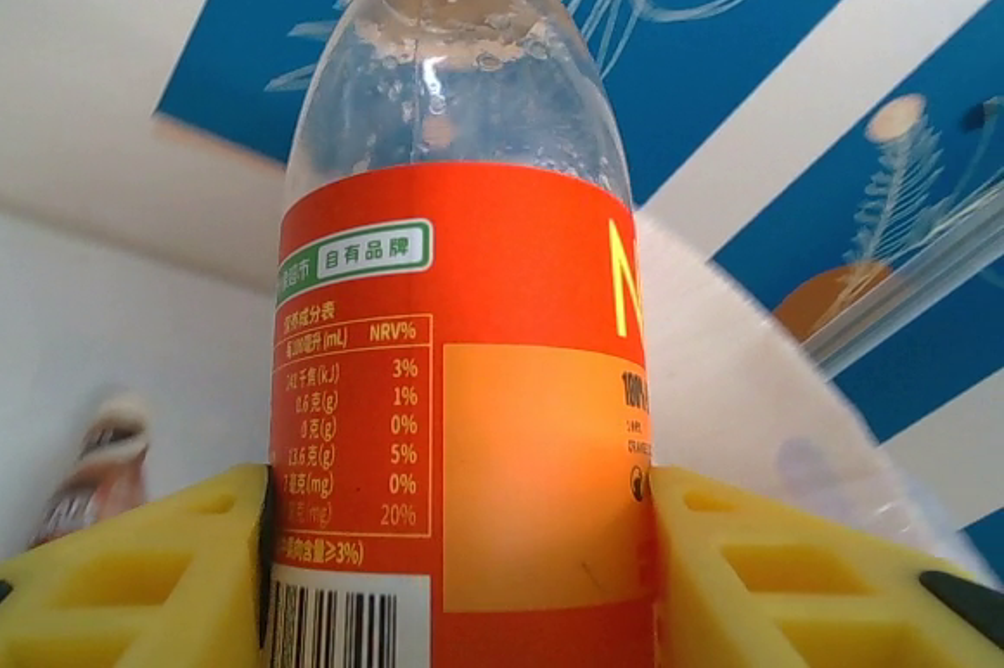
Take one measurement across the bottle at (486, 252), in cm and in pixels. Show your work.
Real size ≈ 5.1 cm
Edges: (281, 250), (634, 255)
Size in pixels = √((634 − 281)² + (255 − 250)²) = 353 px
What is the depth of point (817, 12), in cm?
54.3
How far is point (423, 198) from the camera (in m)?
0.09
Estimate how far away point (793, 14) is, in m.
0.54
